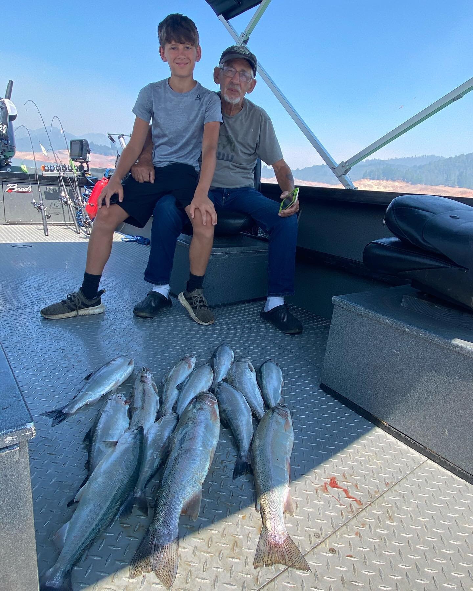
the boy measured width: 0.41 metres
length of the sneaker at pixel <74, 306>: 0.26 metres
the sneaker at pixel <74, 306> width estimate: 0.09 metres
line length the elderly man at pixel <233, 197> to the sneaker at pixel <74, 306>: 0.89 metres
the sneaker at pixel <74, 306> camera depth: 1.87 metres
depth to the baseball cap: 2.02 metres
